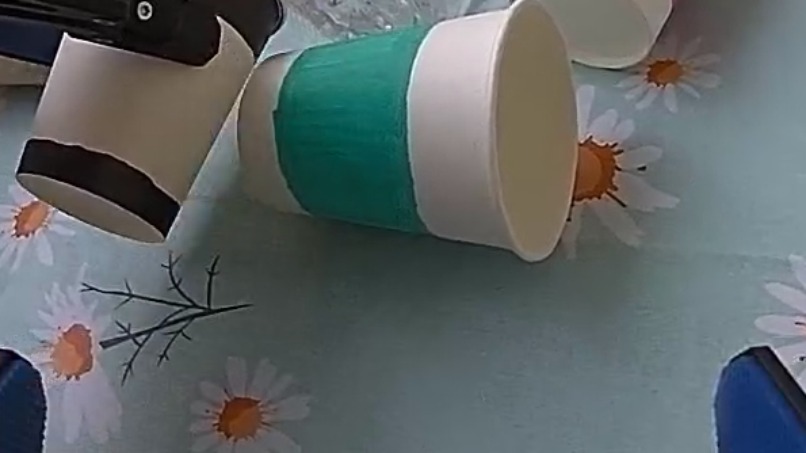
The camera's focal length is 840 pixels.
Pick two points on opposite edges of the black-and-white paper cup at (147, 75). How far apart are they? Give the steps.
Physical size: about 5.9 cm
Edge pixels: (60, 45), (233, 106)
Size in pixels = sqrt((233 - 60)^2 + (106 - 45)^2) = 183 px
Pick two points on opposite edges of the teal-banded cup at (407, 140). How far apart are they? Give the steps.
Physical size: about 5.9 cm
Edge pixels: (390, 228), (430, 26)
Size in pixels = sqrt((430 - 390)^2 + (228 - 26)^2) = 206 px
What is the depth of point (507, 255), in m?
0.258
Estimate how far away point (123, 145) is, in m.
0.242
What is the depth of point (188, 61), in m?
0.242
